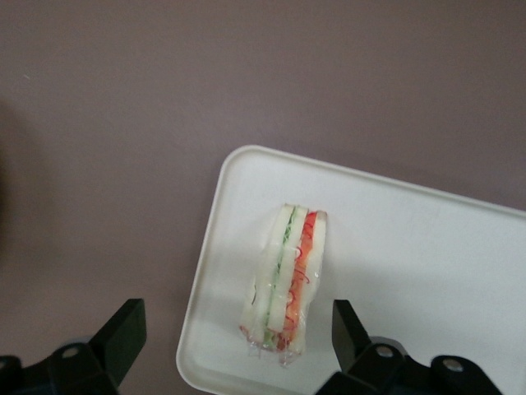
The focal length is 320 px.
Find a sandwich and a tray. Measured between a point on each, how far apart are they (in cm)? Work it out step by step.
Sandwich: at (288, 284), depth ≈ 26.3 cm
Tray: at (411, 247), depth ≈ 33.4 cm
Difference across the image ≈ 13.6 cm
Depth difference = 33.4 - 26.3 = 7.1 cm
Straight-line distance = √(difference across the image² + depth difference²) = √(13.6² + 7.1²) = 15.3 cm
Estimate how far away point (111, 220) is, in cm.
34.9
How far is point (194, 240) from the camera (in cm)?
34.6
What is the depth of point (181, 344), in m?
0.338
